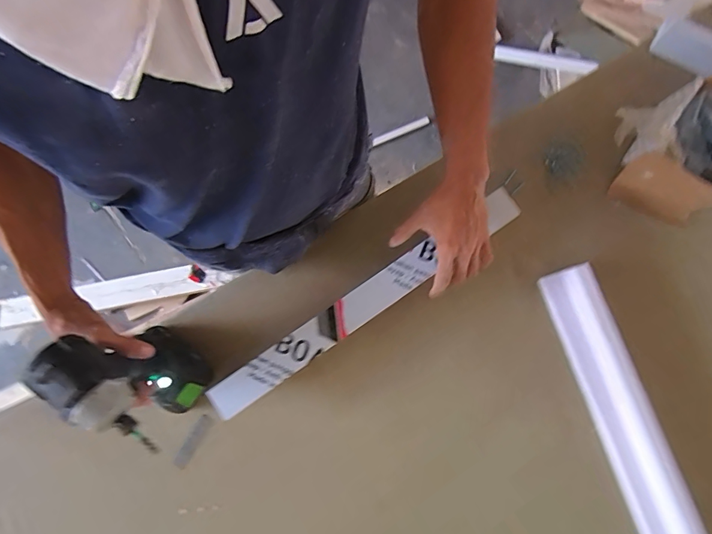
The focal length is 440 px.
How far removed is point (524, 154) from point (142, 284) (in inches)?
46.96

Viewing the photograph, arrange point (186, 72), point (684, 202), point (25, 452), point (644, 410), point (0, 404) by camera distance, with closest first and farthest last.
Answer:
point (186, 72) < point (644, 410) < point (684, 202) < point (25, 452) < point (0, 404)

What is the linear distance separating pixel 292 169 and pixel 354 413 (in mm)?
399

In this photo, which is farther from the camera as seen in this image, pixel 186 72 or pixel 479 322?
pixel 479 322

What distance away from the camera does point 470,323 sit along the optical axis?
67.3cm

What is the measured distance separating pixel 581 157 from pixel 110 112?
64.2cm

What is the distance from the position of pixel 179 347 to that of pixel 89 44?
0.488m

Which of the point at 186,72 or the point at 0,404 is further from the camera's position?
the point at 0,404

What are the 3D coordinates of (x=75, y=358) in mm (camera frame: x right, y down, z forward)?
(-283, 93, 444)

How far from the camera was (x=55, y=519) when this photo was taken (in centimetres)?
67.1

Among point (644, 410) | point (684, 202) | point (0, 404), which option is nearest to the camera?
point (644, 410)

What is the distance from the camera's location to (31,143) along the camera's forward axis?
271 mm

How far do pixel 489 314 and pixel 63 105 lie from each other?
1.908 feet

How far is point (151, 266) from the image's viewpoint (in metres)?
1.425

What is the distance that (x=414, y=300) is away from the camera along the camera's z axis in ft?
2.277

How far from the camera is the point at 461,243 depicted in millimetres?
545

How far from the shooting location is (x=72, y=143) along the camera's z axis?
0.274 meters

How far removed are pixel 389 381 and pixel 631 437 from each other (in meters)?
0.333

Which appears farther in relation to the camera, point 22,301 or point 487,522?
point 22,301

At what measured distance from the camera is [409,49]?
4.637 ft

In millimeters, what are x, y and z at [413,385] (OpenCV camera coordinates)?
(87, 180, 669)

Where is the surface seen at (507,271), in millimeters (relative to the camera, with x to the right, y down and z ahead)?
(230, 7, 668)

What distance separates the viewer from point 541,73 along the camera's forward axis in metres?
1.501
